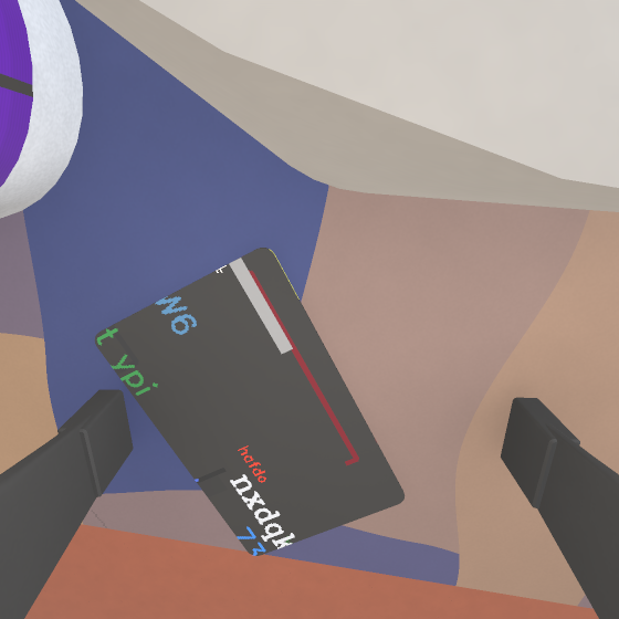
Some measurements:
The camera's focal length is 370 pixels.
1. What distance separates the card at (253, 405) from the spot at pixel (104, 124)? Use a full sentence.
The real-world distance between the card at (253, 405) and the spot at pixel (104, 124) is approximately 7.7 centimetres.
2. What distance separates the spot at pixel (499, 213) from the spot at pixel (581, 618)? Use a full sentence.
The real-world distance between the spot at pixel (499, 213) and the spot at pixel (581, 618) is approximately 169.3 centimetres.
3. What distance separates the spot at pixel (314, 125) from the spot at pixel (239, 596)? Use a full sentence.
The real-world distance between the spot at pixel (314, 125) and the spot at pixel (239, 596) is approximately 152.0 centimetres.
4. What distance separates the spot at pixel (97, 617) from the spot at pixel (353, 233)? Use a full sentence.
The real-world distance between the spot at pixel (97, 617) and the spot at pixel (353, 233) is approximately 171.5 centimetres.
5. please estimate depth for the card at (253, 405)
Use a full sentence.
Relative to the camera, the card at (253, 405) sits at a depth of 10.3 centimetres.
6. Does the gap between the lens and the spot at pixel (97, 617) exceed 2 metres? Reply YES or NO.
NO.
